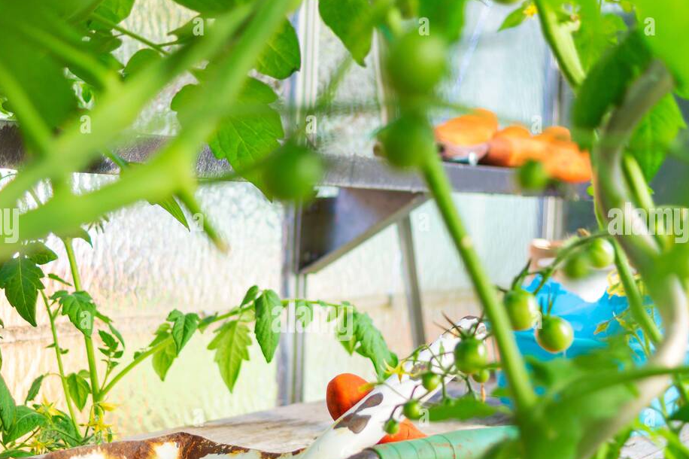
The estimated width of the green tomato near (417, 64) is 20 millimetres.
